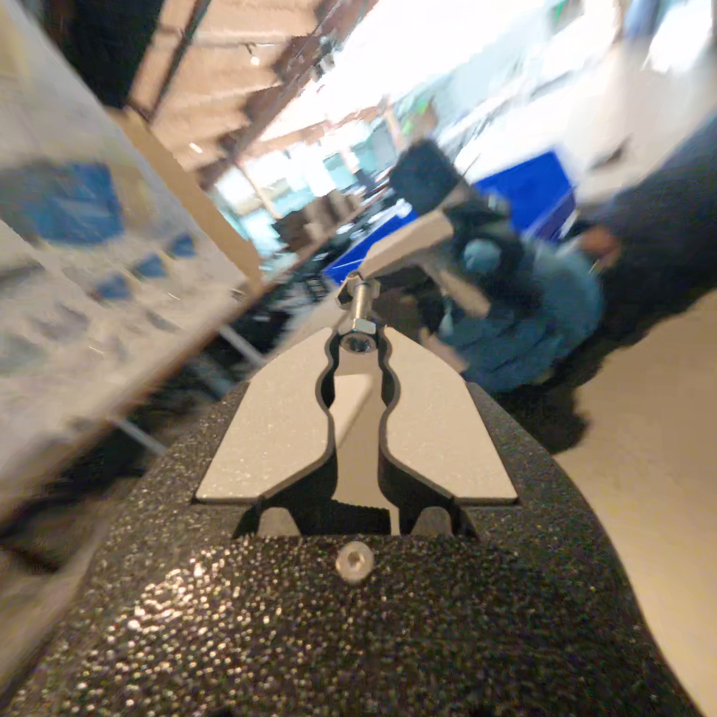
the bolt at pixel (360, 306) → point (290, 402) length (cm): 6.6
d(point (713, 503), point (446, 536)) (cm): 16.0
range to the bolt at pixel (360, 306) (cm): 13.7
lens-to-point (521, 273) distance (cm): 17.6
